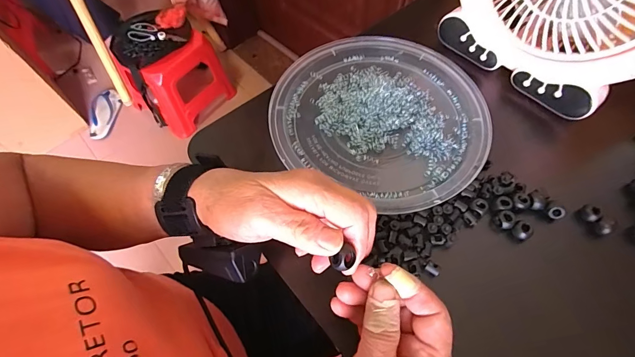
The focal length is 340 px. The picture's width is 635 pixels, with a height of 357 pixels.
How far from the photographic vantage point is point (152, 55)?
1.120 metres

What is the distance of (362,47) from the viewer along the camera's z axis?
0.435 meters

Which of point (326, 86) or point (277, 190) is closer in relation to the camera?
point (277, 190)

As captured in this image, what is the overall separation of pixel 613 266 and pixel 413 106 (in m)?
0.285

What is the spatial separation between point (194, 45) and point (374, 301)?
1.175 metres

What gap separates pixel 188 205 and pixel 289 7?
1.272 m

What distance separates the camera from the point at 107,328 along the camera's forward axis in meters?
0.212

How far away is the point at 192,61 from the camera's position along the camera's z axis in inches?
47.13

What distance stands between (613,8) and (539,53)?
0.243ft

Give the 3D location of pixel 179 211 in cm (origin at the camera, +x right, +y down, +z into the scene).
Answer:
(-9.7, 2.4, 24.1)

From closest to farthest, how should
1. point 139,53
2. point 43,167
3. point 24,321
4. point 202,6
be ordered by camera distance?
point 24,321
point 43,167
point 139,53
point 202,6

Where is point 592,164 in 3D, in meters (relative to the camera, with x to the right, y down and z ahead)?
(0.345, -0.017, 0.427)

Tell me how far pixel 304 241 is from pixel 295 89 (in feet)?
0.801

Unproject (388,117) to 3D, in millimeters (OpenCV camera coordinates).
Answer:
(78, -67, 374)

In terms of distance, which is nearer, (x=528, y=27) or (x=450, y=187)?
(x=450, y=187)

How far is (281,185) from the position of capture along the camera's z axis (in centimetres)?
21.3

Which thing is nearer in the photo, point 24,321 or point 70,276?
point 24,321

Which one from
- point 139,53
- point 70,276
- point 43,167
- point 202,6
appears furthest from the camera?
point 202,6

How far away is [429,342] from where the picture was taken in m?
0.207

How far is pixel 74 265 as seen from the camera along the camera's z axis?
8.65 inches

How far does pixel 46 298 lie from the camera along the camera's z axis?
0.194 m

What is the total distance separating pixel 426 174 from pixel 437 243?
0.074 meters

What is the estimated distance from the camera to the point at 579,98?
36.5cm
